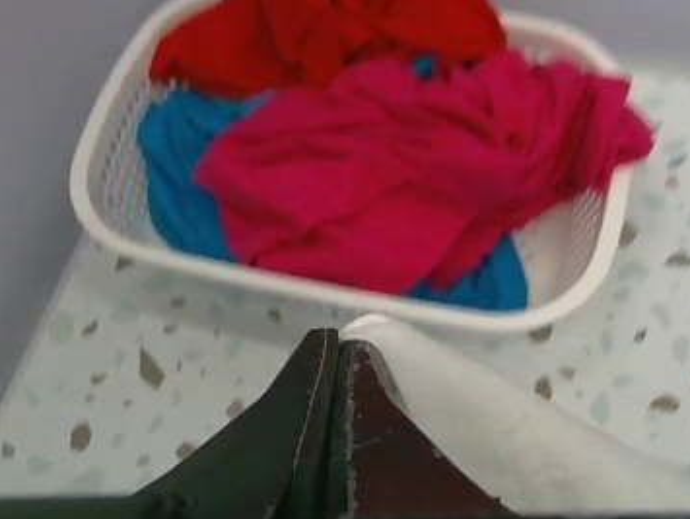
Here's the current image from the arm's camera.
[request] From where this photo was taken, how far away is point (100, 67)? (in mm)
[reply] That's 620 millimetres.
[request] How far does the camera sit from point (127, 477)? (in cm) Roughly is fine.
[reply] Close to 50 centimetres.
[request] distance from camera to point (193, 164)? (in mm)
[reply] Roughly 541 millimetres from the viewpoint.
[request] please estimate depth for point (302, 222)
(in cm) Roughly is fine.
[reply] Roughly 45 centimetres from the viewpoint.
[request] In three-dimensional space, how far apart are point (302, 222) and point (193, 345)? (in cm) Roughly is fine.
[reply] approx 14 centimetres
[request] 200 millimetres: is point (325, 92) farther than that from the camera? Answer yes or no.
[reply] Yes
